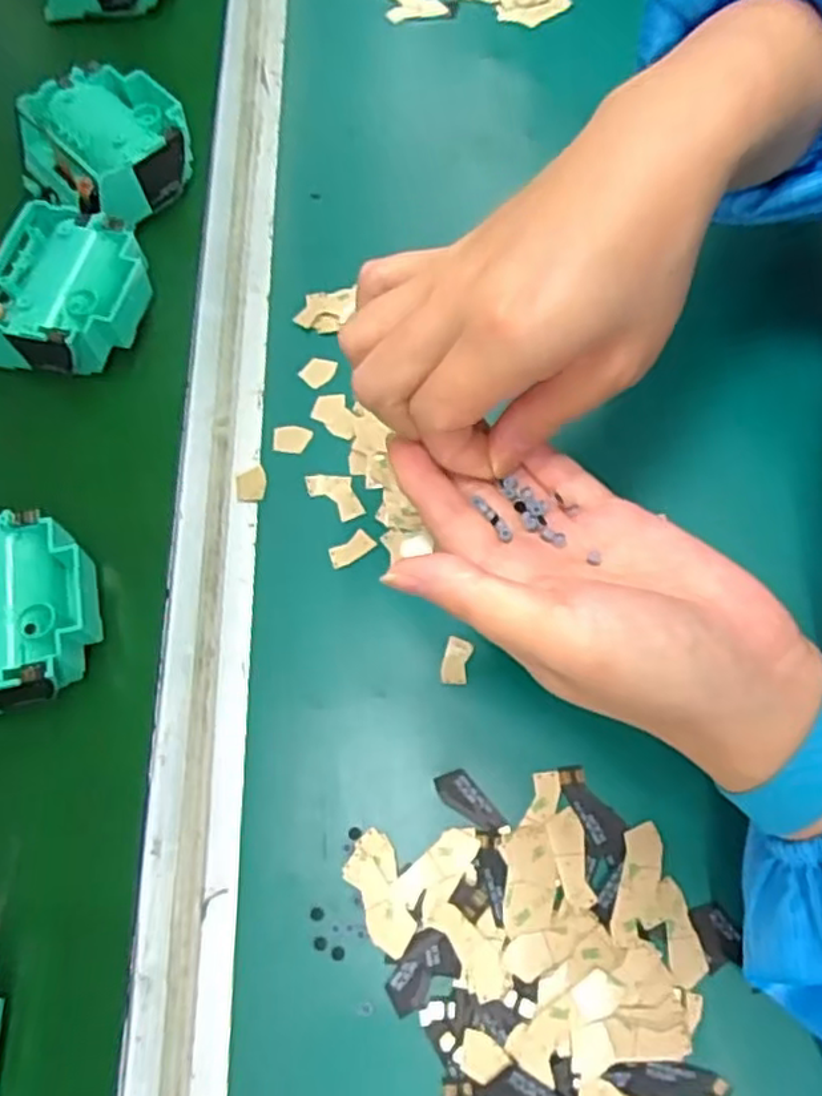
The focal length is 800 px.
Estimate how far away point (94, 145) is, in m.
0.399
